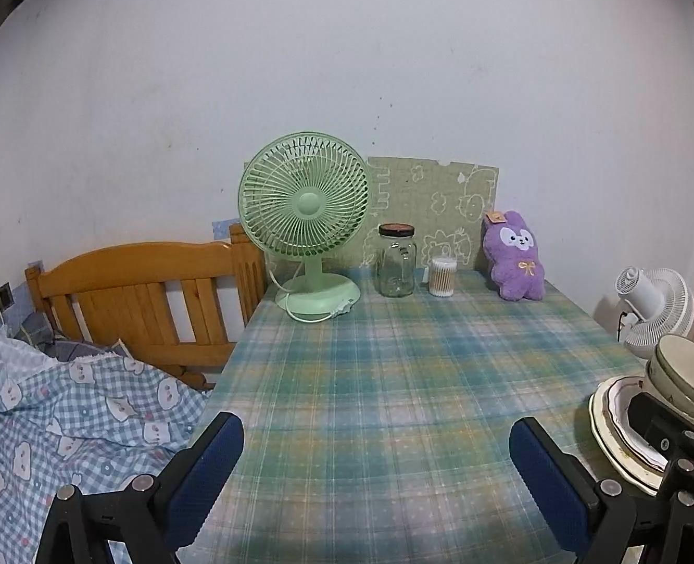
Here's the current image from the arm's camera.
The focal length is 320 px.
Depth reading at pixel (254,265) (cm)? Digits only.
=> 74.1
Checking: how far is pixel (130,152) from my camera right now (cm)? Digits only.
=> 66.1
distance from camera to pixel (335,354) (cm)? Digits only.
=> 47.0
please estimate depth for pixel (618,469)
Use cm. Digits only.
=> 18.4
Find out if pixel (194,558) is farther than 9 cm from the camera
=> yes
